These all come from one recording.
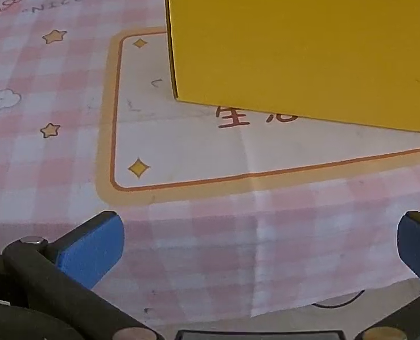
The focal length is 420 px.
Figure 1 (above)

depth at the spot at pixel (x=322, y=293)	348 mm
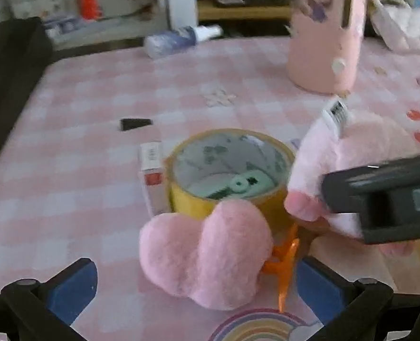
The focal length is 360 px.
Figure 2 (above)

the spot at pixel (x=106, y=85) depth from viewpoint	429 mm
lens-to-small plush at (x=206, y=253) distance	183 mm
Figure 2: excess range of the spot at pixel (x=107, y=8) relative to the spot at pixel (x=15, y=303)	534 mm
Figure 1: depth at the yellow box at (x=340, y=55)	268 mm
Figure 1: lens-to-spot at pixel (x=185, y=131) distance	313 mm
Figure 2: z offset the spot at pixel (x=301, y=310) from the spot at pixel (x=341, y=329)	133 mm
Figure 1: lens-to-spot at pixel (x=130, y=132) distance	314 mm
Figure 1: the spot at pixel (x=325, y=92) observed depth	295 mm
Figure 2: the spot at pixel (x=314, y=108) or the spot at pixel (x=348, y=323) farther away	the spot at pixel (x=314, y=108)
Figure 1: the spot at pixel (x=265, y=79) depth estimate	299 mm
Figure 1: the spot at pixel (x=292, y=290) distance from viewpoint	336 mm
